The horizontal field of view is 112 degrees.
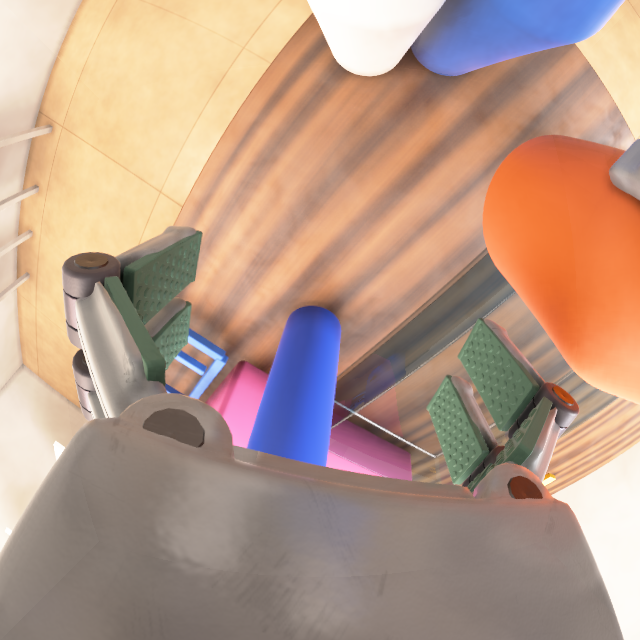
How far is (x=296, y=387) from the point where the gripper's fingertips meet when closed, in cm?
15.8

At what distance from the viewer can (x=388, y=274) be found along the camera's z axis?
1.149 ft

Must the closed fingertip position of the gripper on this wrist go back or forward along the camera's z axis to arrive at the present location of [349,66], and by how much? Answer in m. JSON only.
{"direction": "forward", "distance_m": 0.073}

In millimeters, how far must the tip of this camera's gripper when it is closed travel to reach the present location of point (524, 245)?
99

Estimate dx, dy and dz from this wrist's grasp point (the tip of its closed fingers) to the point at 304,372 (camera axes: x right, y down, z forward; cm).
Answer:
(-1.8, 4.3, 16.3)

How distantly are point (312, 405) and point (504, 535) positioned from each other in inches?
9.42

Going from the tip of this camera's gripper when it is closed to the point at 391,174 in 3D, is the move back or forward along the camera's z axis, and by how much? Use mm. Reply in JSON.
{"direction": "forward", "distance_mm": 158}

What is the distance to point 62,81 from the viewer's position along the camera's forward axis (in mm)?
777

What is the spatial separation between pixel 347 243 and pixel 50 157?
1.523 meters

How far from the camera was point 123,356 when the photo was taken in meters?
0.048

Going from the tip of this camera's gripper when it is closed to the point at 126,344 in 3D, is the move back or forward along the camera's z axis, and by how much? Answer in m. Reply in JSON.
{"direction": "back", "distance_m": 0.080}

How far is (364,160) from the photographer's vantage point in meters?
0.283

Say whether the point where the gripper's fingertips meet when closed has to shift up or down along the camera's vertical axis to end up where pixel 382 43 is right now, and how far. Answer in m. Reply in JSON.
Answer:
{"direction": "up", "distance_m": 0.137}

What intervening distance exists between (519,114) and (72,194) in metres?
1.580

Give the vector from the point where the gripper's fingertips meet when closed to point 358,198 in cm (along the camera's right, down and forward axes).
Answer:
(3.4, -12.4, 17.6)

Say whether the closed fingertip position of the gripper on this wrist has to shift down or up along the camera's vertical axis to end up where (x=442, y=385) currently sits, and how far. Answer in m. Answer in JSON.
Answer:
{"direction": "down", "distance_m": 0.025}

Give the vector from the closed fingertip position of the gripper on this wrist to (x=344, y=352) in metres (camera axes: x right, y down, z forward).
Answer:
(0.028, 0.038, 0.293)

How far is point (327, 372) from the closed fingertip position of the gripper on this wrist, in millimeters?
184

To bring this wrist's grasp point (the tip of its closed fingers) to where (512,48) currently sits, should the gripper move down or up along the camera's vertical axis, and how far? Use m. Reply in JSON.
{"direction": "up", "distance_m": 0.136}

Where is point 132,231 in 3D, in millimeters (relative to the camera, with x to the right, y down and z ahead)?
(-777, -367, 1170)
